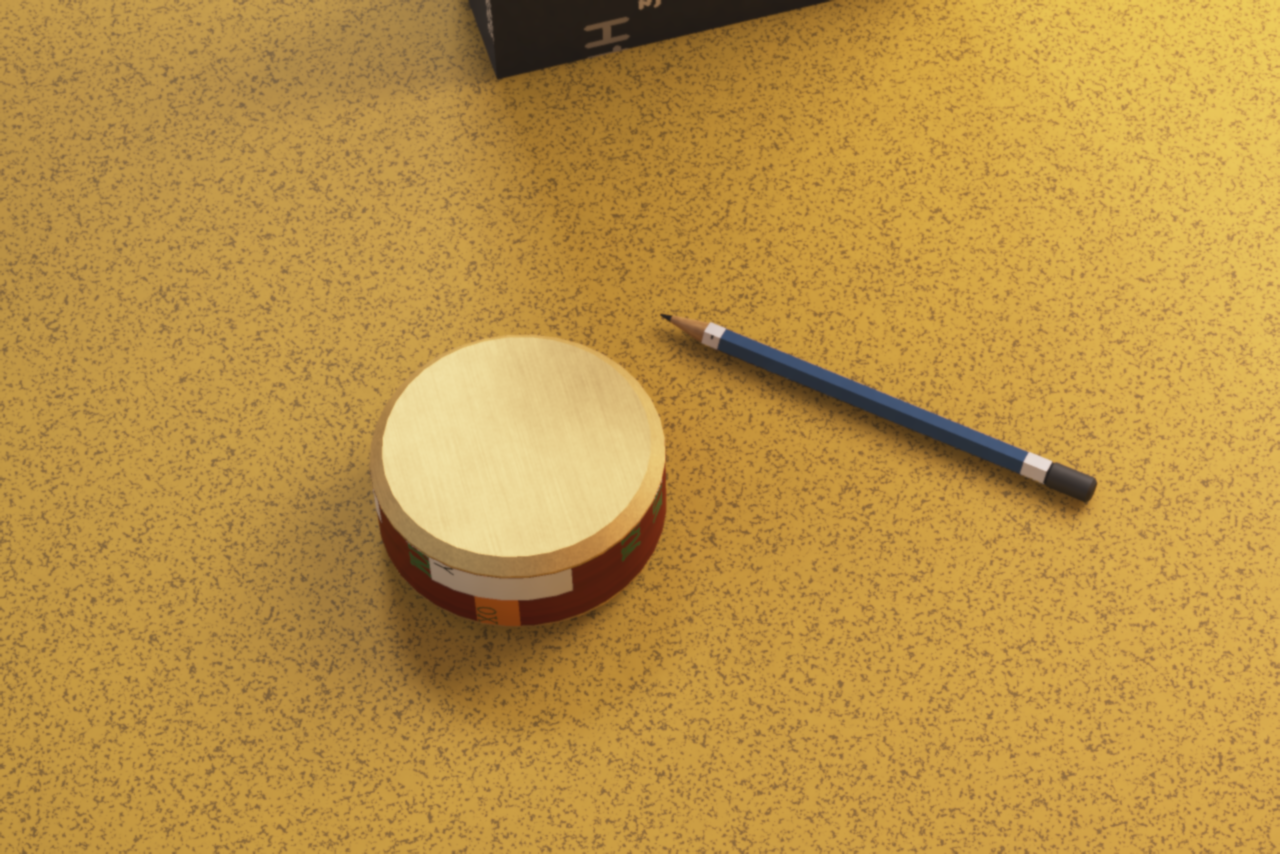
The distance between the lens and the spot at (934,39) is 992 millimetres.
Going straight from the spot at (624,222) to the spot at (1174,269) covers 173 millimetres.
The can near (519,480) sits 850 millimetres from the camera.
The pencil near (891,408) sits 896 millimetres from the camera.
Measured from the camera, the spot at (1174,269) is 934 millimetres away.
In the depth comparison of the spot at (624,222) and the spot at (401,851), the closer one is the spot at (401,851).
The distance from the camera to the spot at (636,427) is 860 millimetres.
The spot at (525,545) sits 837 millimetres from the camera.
